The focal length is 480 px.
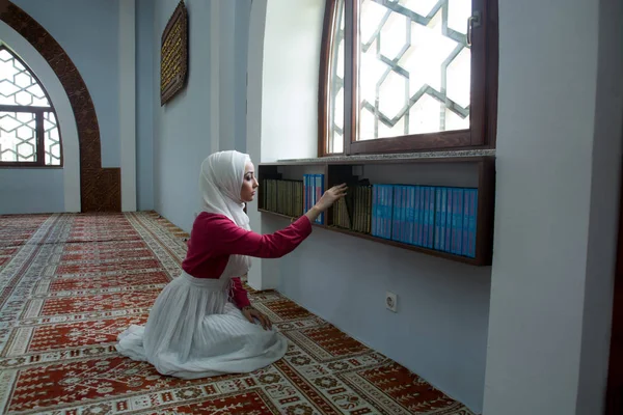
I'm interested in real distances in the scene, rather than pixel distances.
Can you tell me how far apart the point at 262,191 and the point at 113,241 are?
9.99 ft

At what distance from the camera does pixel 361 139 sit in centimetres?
271

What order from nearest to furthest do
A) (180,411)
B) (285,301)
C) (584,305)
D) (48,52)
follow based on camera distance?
(584,305) → (180,411) → (285,301) → (48,52)

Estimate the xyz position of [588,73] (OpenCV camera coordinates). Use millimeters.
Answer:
(648, -315, 1130)

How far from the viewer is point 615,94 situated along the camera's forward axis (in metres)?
1.16

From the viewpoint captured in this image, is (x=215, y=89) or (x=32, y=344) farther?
(x=215, y=89)

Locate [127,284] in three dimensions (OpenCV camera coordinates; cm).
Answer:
(-137, 57, 358)

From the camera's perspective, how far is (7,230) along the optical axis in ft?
20.3

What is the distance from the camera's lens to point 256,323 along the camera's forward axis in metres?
2.29

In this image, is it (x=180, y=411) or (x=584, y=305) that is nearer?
(x=584, y=305)

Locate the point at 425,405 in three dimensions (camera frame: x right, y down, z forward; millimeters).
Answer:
(419, 730, 1780)

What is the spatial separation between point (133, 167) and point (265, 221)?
20.5 ft

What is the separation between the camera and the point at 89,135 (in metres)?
8.47

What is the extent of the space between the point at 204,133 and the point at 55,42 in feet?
16.2

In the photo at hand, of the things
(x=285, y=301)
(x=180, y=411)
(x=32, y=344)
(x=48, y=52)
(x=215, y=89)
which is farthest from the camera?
(x=48, y=52)

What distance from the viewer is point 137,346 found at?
88.1 inches

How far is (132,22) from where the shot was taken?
8633mm

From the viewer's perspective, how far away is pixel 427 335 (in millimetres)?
1985

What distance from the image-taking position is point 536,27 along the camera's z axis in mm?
1264

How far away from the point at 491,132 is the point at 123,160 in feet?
26.5

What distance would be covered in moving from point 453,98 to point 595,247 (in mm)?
1025

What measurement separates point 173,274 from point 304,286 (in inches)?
54.7
